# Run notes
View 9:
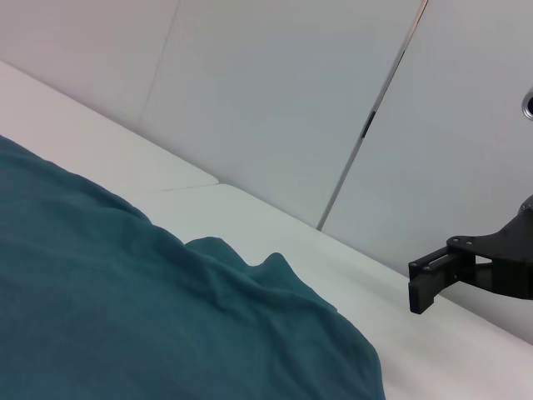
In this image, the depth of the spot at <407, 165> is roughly 75.8 cm.
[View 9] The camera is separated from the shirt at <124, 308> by 38.0 cm.
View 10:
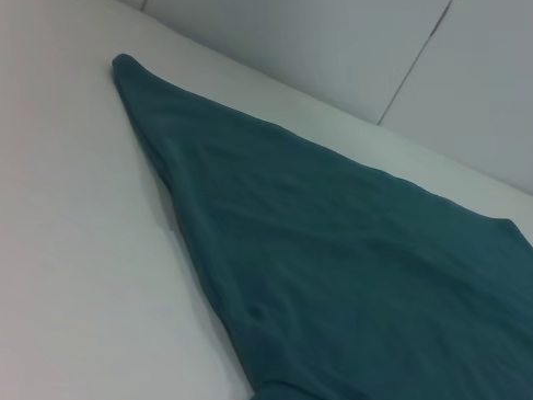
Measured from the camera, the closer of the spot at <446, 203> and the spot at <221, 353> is the spot at <221, 353>.
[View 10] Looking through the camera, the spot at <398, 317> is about 43.0 cm away.
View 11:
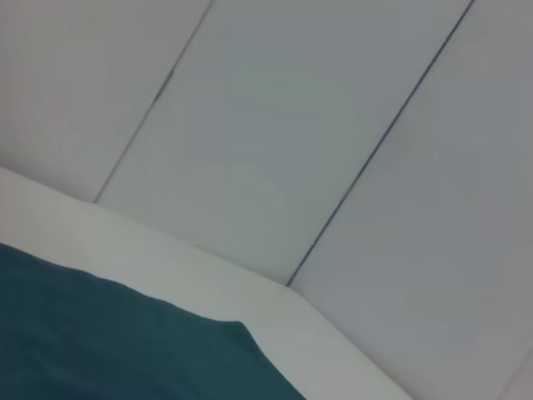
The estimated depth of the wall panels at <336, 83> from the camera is 115.0 cm.
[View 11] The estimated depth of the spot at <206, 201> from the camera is 110.7 cm.
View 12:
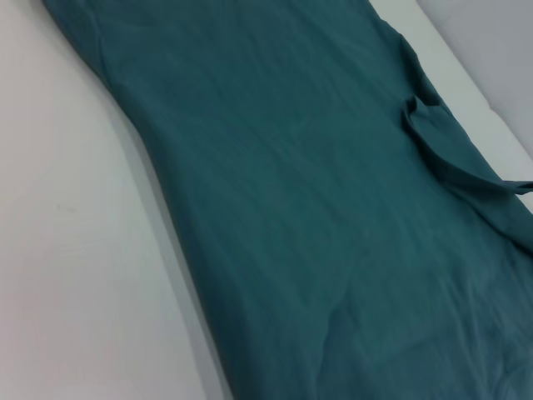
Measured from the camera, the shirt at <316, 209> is 32.6 cm away.
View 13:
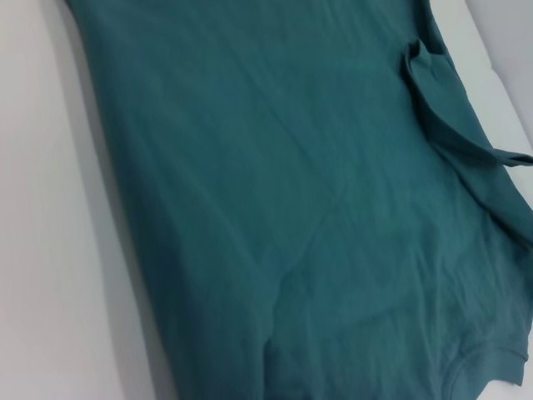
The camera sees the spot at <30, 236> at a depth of 16.5 cm.
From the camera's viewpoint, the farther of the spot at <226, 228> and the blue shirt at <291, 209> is the blue shirt at <291, 209>.
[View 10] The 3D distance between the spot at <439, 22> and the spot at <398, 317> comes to 70.2 cm.
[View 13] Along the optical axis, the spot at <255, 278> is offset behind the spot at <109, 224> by 3.3 cm.
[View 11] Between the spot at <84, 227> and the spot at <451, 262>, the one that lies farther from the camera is the spot at <451, 262>.
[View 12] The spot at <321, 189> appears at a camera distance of 34.3 cm.
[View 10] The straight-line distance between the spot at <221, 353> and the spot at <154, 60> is 48.8 cm.
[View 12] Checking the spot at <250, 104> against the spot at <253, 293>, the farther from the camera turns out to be the spot at <250, 104>.
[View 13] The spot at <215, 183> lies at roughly 22.7 cm from the camera.
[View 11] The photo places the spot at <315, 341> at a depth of 101.2 cm.
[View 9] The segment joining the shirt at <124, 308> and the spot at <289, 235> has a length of 37.3 cm.
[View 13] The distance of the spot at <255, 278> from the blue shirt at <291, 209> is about 5.5 cm.
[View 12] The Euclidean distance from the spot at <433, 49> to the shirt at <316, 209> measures 64.2 cm.
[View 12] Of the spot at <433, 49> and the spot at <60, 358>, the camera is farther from the spot at <433, 49>.
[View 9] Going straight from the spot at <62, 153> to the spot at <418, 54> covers 51.3 cm.
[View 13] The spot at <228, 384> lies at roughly 19.3 cm from the camera.
